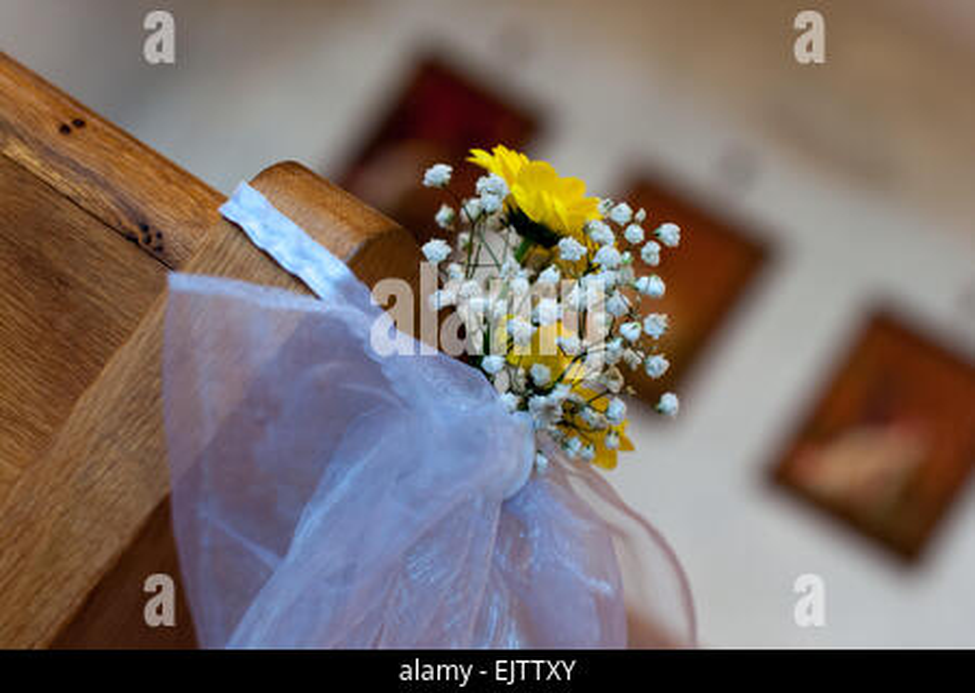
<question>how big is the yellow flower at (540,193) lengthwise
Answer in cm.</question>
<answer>Maybe 5.9 centimetres.</answer>
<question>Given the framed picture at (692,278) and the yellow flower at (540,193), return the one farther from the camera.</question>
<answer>That would be the framed picture.</answer>
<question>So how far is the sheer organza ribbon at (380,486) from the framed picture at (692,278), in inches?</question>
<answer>approx 82.7 inches</answer>
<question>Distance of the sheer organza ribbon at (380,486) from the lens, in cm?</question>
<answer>About 66.5 centimetres from the camera.</answer>
